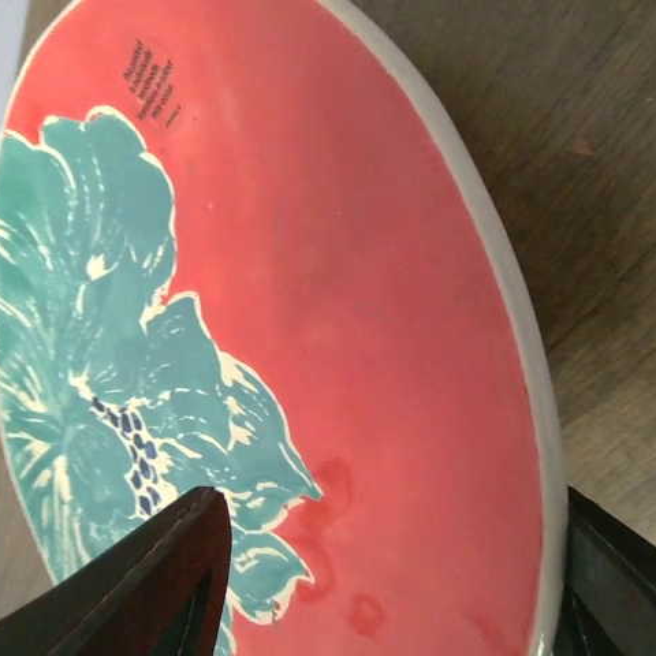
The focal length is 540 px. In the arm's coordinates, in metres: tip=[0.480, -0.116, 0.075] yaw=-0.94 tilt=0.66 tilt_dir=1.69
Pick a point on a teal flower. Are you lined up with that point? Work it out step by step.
Teal flower: at (125, 409)
Where the gripper would land if lowered straight down: (419, 493)
Error right in the picture ~ -0.115 m
Error up in the picture ~ -0.003 m
Picture right, in the arm's axes = (cos(yaw), sin(yaw)) = (cos(-0.94), sin(-0.94)) = (0.590, -0.808)
Picture up, in the arm's axes = (-sin(yaw), cos(yaw)) = (0.808, 0.590)
Move = error right * picture right + error up * picture up = -0.115 * (0.590, -0.808) + (-0.003) * (0.808, 0.590) = (-0.070, 0.091) m
Goal = tip + move = (0.480, -0.116) + (-0.070, 0.091) = (0.410, -0.025) m
Distance to move = sqrt((-0.070)**2 + 0.091**2) = 0.115 m
Lined up (within 0.02 m)? 0.115 >= 0.02, so no
